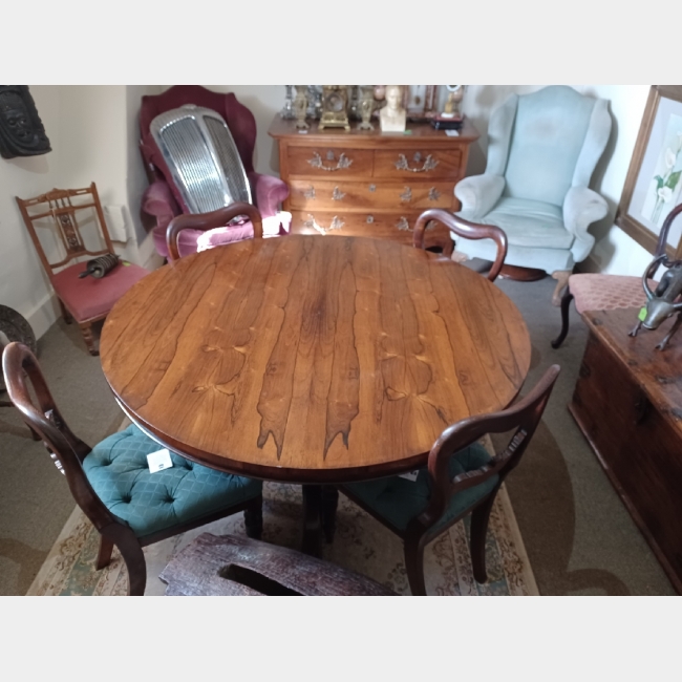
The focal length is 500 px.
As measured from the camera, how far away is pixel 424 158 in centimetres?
309

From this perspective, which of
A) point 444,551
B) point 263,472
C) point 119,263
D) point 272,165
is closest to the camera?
point 263,472

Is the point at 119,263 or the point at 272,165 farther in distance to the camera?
the point at 272,165

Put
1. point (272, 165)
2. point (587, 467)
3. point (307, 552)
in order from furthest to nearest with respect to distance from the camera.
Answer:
point (272, 165) → point (587, 467) → point (307, 552)

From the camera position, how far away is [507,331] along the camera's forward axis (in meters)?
1.45

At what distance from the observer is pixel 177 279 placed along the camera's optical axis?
1.68 m

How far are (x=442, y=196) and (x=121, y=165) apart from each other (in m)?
1.98

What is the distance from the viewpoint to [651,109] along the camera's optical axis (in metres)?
2.68

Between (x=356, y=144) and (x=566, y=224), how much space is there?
133 cm

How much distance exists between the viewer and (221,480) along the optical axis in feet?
4.52

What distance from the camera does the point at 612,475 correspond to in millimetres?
1959

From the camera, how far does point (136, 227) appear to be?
3.22m

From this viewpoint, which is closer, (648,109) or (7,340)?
(7,340)

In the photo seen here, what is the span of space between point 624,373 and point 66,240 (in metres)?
2.72

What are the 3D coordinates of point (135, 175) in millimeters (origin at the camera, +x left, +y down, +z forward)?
(1297, -1045, 3166)

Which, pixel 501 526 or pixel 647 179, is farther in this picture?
pixel 647 179

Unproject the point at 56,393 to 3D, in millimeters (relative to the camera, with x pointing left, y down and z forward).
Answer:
(1310, 244, 2303)

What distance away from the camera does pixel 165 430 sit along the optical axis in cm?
108

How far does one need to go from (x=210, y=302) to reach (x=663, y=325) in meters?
1.64

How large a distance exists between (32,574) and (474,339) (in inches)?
61.8

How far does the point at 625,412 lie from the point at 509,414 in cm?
109

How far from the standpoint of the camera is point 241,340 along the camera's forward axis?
4.53 ft

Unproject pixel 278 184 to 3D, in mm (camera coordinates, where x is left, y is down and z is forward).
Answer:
(375, -942, 3006)
